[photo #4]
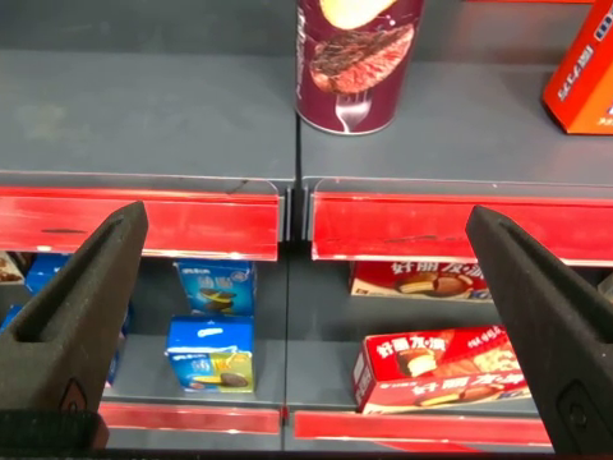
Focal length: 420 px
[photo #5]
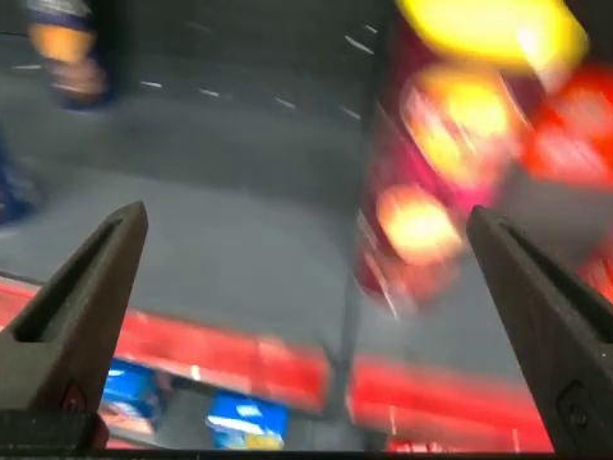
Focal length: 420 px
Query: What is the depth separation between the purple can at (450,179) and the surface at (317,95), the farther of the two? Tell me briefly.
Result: The range offset of the surface at (317,95) beyond the purple can at (450,179) is 0.248m.
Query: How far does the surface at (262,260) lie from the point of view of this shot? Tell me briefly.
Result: The surface at (262,260) has a depth from the camera of 0.340m.
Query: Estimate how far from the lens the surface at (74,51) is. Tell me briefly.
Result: Seen from the camera, the surface at (74,51) lies at a depth of 0.430m.
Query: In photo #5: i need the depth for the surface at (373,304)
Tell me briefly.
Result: Looking through the camera, the surface at (373,304) is about 0.318m away.
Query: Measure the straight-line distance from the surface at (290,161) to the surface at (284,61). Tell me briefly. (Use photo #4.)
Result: The distance from the surface at (290,161) to the surface at (284,61) is 0.108m.
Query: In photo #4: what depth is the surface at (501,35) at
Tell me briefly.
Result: The surface at (501,35) lies at roughly 0.341m from the camera.
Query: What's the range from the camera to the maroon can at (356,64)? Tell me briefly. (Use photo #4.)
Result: The estimated depth of the maroon can at (356,64) from the camera is 0.222m.
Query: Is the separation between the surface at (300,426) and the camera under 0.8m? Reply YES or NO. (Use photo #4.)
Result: YES.
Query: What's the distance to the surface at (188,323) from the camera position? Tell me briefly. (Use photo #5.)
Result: Looking through the camera, the surface at (188,323) is about 0.302m away.
